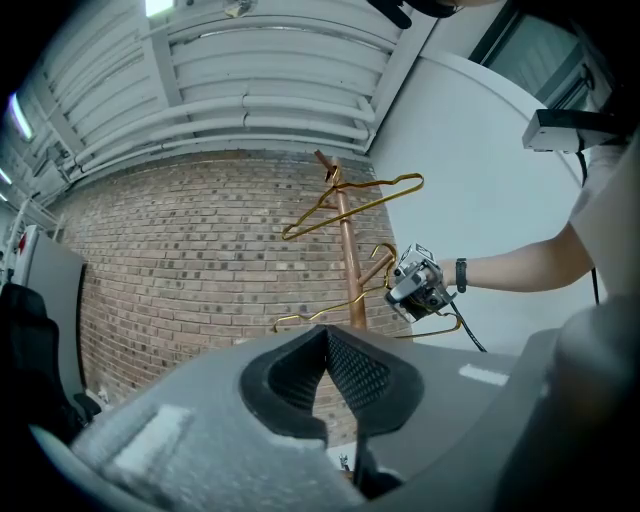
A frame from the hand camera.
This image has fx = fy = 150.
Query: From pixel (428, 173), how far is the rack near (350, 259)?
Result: ~82.4 centimetres
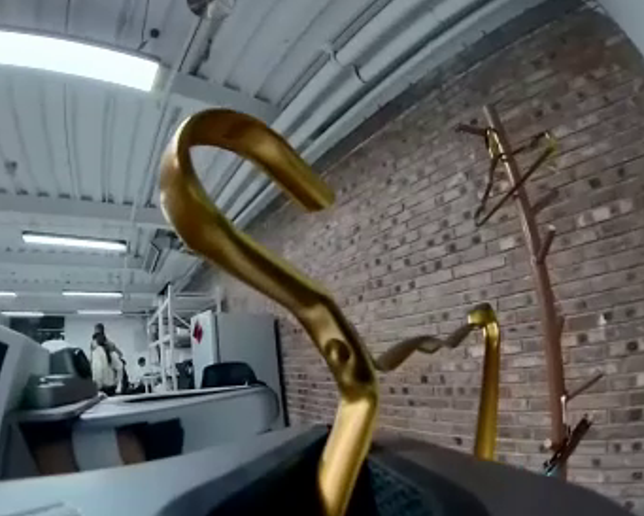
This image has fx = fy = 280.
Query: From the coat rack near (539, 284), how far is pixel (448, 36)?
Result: ~125.3 centimetres
